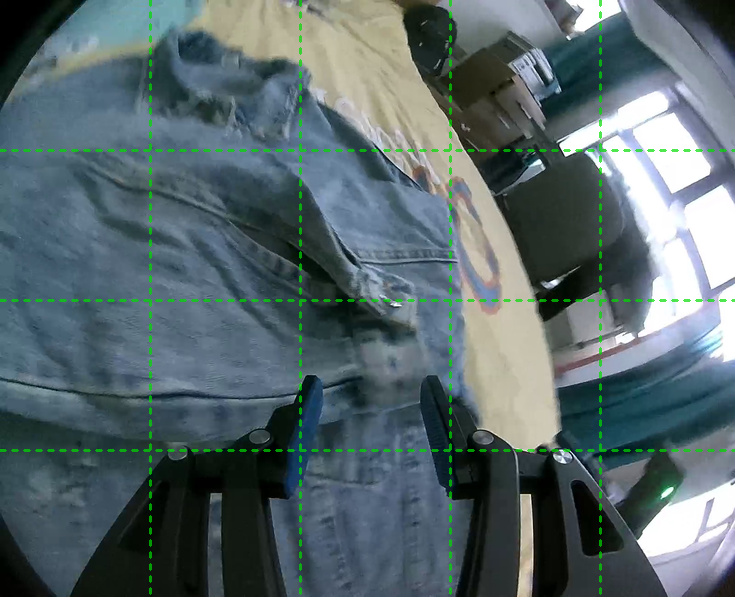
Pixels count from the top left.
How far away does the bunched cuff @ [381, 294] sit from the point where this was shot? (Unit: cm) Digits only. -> 19.3
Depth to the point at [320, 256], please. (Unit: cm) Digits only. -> 17.5
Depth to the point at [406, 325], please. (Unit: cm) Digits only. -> 19.9
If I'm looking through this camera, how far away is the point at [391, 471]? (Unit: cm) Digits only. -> 18.9
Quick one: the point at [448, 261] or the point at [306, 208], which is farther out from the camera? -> point at [448, 261]
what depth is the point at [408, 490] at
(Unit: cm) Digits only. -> 19.3
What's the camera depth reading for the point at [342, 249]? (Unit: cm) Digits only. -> 18.1
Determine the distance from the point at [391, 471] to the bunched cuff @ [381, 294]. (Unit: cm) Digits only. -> 13.4
